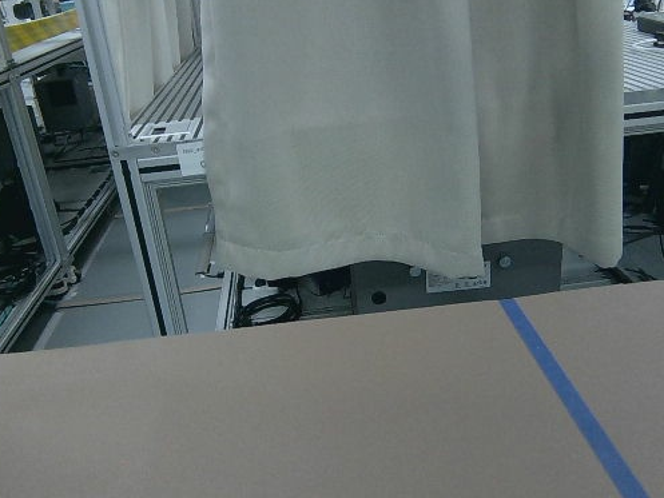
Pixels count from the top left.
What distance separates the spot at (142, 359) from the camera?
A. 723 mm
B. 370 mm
B
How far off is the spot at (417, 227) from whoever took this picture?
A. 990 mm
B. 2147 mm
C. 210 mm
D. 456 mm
A
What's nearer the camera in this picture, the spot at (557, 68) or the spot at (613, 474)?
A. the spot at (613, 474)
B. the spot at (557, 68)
A
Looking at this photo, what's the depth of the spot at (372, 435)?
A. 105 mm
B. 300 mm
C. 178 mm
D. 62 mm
B
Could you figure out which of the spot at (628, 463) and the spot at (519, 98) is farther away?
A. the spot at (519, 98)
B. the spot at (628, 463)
A
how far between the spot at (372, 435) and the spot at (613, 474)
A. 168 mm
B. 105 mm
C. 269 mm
B
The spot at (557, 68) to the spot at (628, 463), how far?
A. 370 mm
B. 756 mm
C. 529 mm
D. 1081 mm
B
